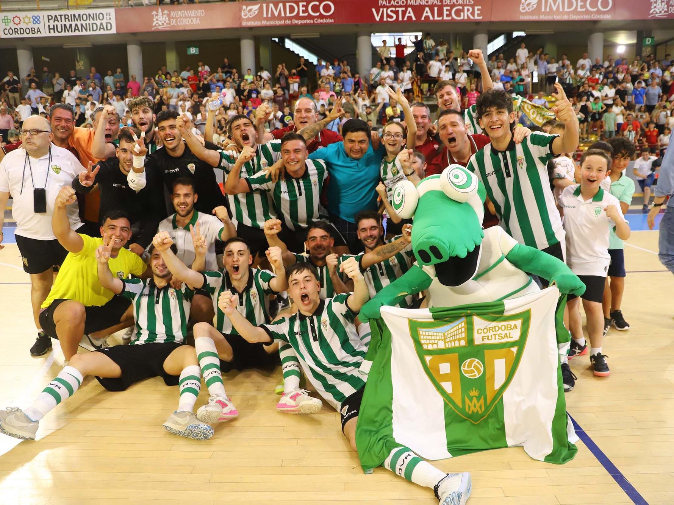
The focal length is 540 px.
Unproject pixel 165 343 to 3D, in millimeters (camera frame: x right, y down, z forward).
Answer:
(-1251, 663, 3913)

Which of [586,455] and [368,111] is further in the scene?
[368,111]

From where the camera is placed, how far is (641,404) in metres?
3.52

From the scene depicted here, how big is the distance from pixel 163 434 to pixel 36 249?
227 cm

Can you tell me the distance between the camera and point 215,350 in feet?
12.2

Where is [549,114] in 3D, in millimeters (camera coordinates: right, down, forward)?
(1557, -1010, 3924)

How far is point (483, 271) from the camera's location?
312 cm

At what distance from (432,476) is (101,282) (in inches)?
106

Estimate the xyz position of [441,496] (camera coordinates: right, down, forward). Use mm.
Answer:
(495, 1158, 2548)

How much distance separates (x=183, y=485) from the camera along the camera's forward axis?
2.80 meters

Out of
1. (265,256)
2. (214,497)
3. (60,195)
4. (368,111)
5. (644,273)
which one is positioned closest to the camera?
(214,497)

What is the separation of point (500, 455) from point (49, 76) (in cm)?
2310

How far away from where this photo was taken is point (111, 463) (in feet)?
9.89

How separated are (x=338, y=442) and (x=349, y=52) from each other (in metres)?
22.6

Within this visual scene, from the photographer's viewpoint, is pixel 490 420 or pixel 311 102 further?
pixel 311 102

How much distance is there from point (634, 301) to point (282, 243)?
3.85 m

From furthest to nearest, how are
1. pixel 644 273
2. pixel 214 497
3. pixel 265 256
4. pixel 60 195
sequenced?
pixel 644 273 → pixel 265 256 → pixel 60 195 → pixel 214 497

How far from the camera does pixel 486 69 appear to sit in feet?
14.9

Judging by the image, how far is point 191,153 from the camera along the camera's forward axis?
4.74m

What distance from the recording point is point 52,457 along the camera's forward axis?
10.1 feet

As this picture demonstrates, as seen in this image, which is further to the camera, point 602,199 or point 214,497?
point 602,199

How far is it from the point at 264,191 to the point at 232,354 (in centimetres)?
150

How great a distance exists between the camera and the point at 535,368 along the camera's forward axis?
9.77 ft
